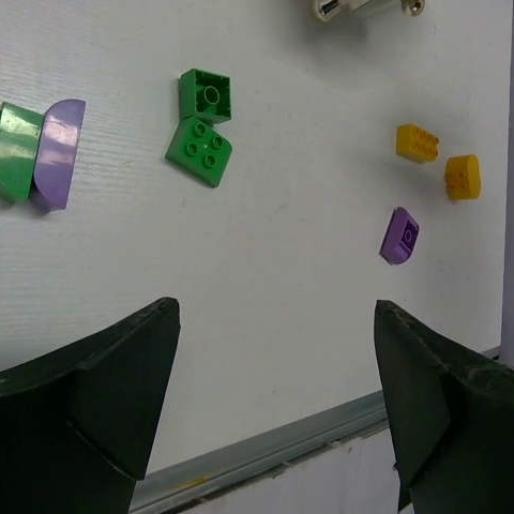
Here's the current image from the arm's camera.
If the photo is rotated 180 degrees, on which side of the green lego at (198, 149) does the purple lego at (58, 144) appear, right or left?
right
Would the green lego at (198, 149) lead if the yellow-orange lego at (416, 144) and the green lego at (198, 149) got reeled in toward the camera together?
yes
After trading the spots of the yellow-orange lego at (416, 144) and the green lego at (198, 149), which way would the green lego at (198, 149) have moved in the picture, left or right?
right
If a caption for this image read 'the purple lego at (58, 144) is on the left, the yellow-orange lego at (416, 144) is on the right', would the caption contain an error?
no
If this were one lens of a stereo pair, which would show the smaller disparity between left and right images: the yellow-orange lego at (416, 144) or the green lego at (198, 149)?
the yellow-orange lego
